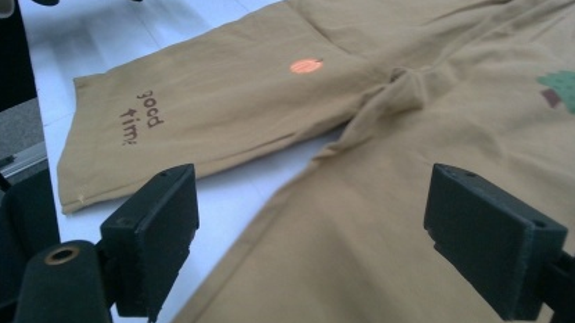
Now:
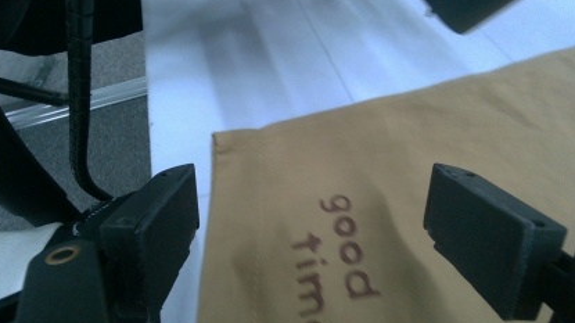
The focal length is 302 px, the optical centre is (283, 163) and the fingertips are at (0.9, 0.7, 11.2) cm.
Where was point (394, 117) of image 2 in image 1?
[180, 51]
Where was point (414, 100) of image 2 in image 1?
[192, 41]
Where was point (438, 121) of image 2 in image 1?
[202, 47]
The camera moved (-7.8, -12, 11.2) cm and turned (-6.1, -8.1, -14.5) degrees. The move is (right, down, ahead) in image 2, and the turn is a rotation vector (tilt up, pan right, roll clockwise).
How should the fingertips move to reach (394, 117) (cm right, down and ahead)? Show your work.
In image 1: (180, 51)
Lens distortion: small
With the camera's turn undone = (180, 51) rotated by (6.1, 8.1, 14.5) degrees = (257, 0)
Disparity in x = 257 - 394 = -137 px
Pixels from centre = 257 - 283 = -26 px
Depth = (focal length · move right - pixels from centre · move ahead) / disparity = (302 · (-7.8) - (-26) · 11.2) / (-137) = (-2355.6 - (-291.2)) / (-137) = -2064.4 / (-137) = 15.1 cm
Right of the camera = (x - centre x) · depth / focal length = (394 - 283) · 15.1 / 302 = 5.5 cm
Down from the camera = (y - centre y) · depth / focal length = (117 - 163) · 15.1 / 302 = -2.3 cm
Offset = (right, down, depth) - fingertips = (5.5, -2.3, 15.1) - (0.9, 0.7, 11.2) = (4.6, -3.0, 3.9) cm
If I closed now, would that point be between the fingertips? no
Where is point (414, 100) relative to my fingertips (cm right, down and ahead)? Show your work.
In image 1: (192, 41)
Lens distortion: small
With the camera's turn undone = (192, 41) rotated by (6.1, 8.1, 14.5) degrees = (271, -9)
Disparity in x = 271 - 414 = -143 px
Pixels from centre = 271 - 283 = -12 px
Depth = (focal length · move right - pixels from centre · move ahead) / disparity = (302 · (-7.8) - (-12) · 11.2) / (-143) = (-2355.6 - (-134.4)) / (-143) = -2221.2 / (-143) = 15.5 cm
Right of the camera = (x - centre x) · depth / focal length = (414 - 283) · 15.5 / 302 = 6.7 cm
Down from the camera = (y - centre y) · depth / focal length = (100 - 163) · 15.5 / 302 = -3.2 cm
Offset = (right, down, depth) - fingertips = (6.7, -3.2, 15.5) - (0.9, 0.7, 11.2) = (5.8, -3.9, 4.3) cm
If I closed now, would that point be between the fingertips? no
